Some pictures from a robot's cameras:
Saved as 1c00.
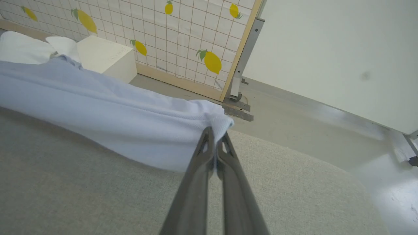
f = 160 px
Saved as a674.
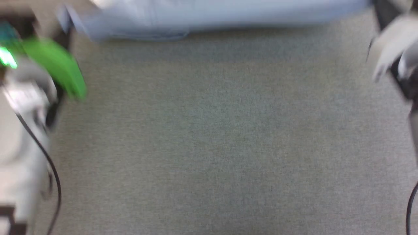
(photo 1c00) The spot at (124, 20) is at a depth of 0.655 metres.
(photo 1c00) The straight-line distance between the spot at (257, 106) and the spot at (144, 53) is 0.642 metres.
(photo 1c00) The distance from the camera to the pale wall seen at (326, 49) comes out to 0.714 metres.
